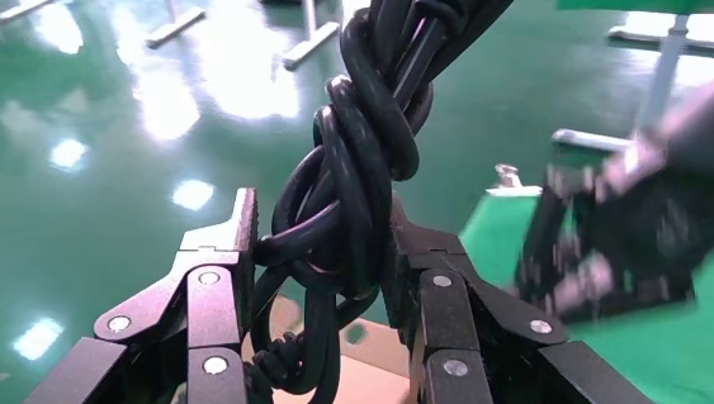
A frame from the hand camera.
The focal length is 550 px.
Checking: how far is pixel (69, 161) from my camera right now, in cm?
207.8
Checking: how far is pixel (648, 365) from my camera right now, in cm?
56.1
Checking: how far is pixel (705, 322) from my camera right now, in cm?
59.5
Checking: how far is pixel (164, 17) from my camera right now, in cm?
313.8
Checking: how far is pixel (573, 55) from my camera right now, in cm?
254.6
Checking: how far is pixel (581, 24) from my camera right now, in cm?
276.1
